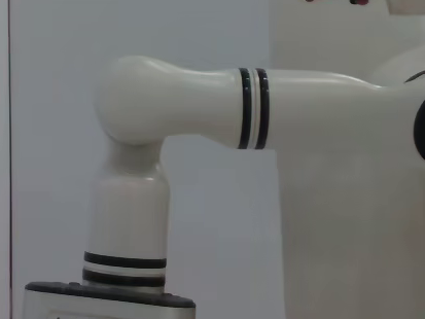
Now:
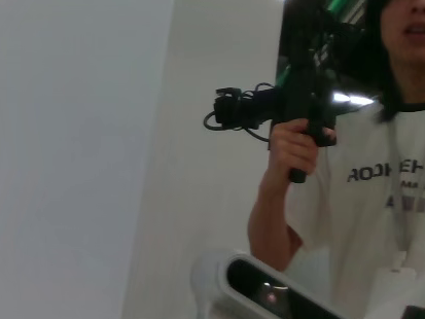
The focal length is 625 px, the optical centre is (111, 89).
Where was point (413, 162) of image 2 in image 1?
out of view
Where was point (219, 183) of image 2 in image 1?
[374, 24]
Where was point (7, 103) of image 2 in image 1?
[127, 15]
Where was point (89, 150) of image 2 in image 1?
[212, 39]
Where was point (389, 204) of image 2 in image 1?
out of view
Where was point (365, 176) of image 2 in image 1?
out of view
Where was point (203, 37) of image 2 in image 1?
out of view
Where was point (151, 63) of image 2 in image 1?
out of view
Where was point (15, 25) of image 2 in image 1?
out of view
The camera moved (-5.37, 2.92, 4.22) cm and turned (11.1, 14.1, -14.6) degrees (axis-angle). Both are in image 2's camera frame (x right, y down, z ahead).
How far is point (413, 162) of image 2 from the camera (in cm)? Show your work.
In image 1: out of view, so can't triangulate
Estimated depth: about 119.1 cm
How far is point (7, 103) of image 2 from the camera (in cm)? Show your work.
In image 1: (127, 15)
Lens distortion: small
Without the rotation = (127, 15) rotated by (-11.1, -14.1, 14.6) degrees = (-25, 122)
Parallax in x = -25 - 7 = -32 px
Pixels from centre = -25 - 111 = -136 px
Depth = (focal length * move right - pixels from centre * move ahead) / parallax = (625 * (-5.37) - (-136) * 4.22) / (-32) = (-3356.25 - (-573.92)) / (-32) = -2782.33 / (-32) = 86.9 cm
